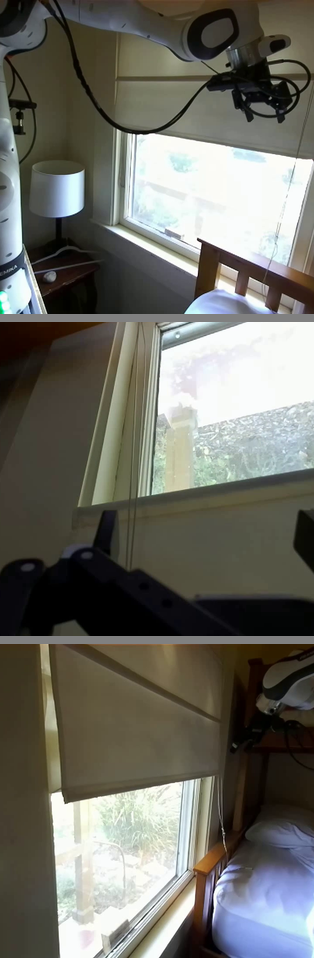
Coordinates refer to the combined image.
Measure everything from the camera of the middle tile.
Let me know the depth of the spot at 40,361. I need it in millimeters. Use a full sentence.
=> From where the picture was taken, the spot at 40,361 is about 662 millimeters away.
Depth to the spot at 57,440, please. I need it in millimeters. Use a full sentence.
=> From the viewpoint of this photo, the spot at 57,440 is 471 millimeters away.
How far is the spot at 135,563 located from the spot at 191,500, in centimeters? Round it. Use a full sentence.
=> Measured point to point, the spot at 135,563 and the spot at 191,500 are 7 centimeters apart.
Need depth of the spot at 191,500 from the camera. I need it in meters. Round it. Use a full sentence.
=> The spot at 191,500 appears at a camera distance of 0.29 meters.
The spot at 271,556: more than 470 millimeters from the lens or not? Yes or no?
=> no
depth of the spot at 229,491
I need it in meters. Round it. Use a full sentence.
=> The estimated depth of the spot at 229,491 from the camera is 0.28 meters.
